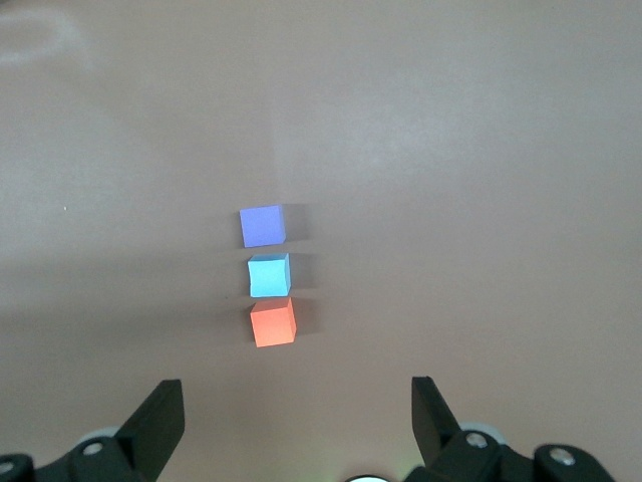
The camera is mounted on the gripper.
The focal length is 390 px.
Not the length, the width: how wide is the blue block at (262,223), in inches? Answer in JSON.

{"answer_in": 2.7}

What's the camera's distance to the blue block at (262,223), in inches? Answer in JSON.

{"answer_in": 23.9}

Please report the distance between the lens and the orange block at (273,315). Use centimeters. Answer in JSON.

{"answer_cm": 63.2}

